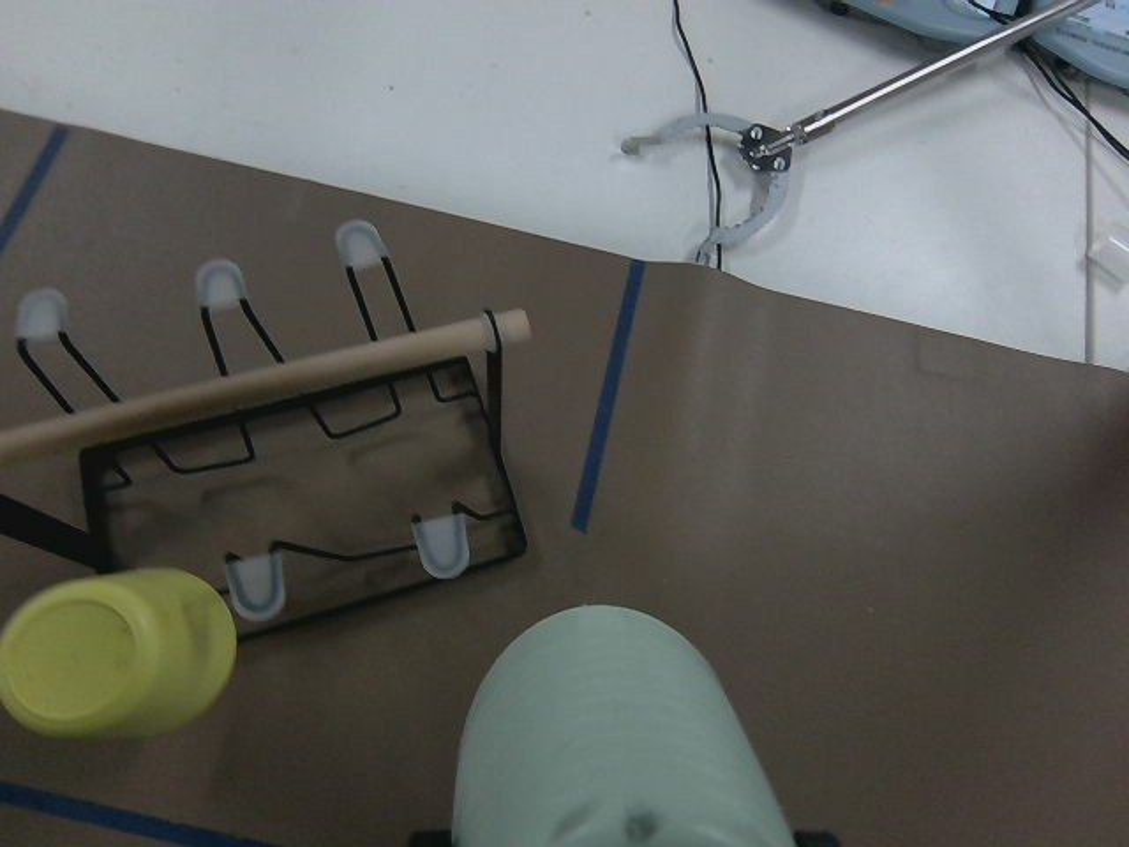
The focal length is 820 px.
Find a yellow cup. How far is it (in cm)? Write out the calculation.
Pixel: (119, 653)
Opposite edges: (118, 574), (118, 736)
Size in the image = 736 - 574 = 162 px
Actual size ≈ 6.0 cm
Depth = focal length × actual size / size in the image = 820 × 6.0 / 162 = 30.4 cm
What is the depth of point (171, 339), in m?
0.517
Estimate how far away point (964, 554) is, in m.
0.519
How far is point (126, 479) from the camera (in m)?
0.481
